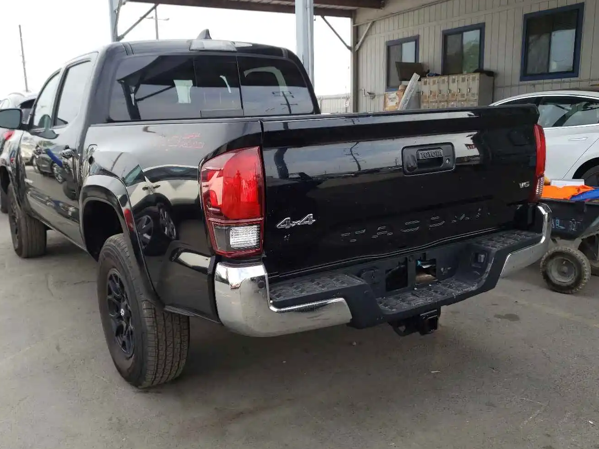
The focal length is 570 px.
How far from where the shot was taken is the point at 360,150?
2.67m

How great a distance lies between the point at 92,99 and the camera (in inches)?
148

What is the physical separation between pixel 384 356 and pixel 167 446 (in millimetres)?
1572

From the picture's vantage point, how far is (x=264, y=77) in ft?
14.6

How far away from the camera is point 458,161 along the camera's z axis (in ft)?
9.93

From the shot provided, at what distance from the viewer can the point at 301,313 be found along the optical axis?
2.47 meters

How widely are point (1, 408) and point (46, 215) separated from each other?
7.02 ft

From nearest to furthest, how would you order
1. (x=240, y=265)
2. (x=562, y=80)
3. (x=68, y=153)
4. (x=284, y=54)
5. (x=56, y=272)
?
(x=240, y=265) < (x=68, y=153) < (x=284, y=54) < (x=56, y=272) < (x=562, y=80)

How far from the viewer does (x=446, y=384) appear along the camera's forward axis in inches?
133

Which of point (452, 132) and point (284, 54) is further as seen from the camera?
point (284, 54)

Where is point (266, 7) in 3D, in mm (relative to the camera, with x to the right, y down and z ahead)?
(-932, -6049, 15944)

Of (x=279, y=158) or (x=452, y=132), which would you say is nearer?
(x=279, y=158)

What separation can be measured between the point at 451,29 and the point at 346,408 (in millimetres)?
12608

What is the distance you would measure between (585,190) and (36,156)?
190 inches

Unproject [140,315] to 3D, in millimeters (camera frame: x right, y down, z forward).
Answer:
(-835, 480, 2976)

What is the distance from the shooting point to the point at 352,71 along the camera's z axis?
17.2 metres

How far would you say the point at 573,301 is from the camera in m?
4.77

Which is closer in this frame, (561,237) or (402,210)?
(402,210)

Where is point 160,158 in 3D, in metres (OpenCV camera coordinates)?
(-0.66, -0.32, 2.71)

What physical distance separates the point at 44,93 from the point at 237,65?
2048 millimetres

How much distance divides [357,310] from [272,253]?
48cm

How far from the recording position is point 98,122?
12.2ft

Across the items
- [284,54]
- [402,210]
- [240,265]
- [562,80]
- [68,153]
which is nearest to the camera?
[240,265]
